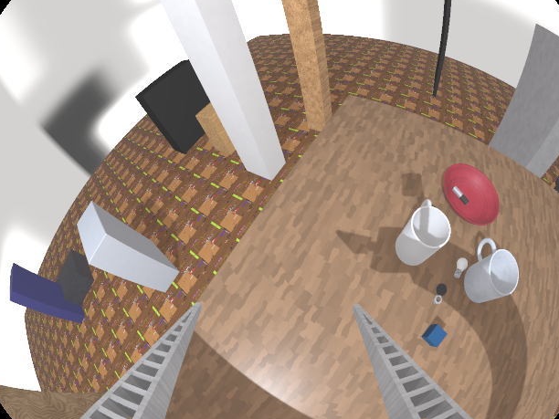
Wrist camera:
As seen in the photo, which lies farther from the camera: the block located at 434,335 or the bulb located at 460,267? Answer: bulb
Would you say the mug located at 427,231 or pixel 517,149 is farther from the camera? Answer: pixel 517,149
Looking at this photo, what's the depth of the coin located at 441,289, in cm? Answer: 30.4
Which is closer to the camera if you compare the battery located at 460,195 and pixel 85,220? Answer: battery located at 460,195
